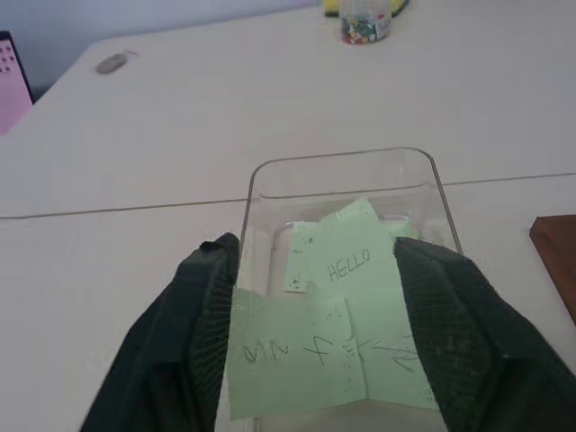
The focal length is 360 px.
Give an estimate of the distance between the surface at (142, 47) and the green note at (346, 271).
51.3 cm
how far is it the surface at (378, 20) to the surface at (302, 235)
31.4 cm
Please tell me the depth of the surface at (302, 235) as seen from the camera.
22.1 cm
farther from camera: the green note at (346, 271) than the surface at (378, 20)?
no
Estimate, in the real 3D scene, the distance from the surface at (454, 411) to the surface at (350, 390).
9.5 cm
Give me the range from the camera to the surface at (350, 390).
15.8 cm
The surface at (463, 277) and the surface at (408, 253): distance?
2.3 cm
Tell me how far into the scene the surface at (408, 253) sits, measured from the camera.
9.4 cm
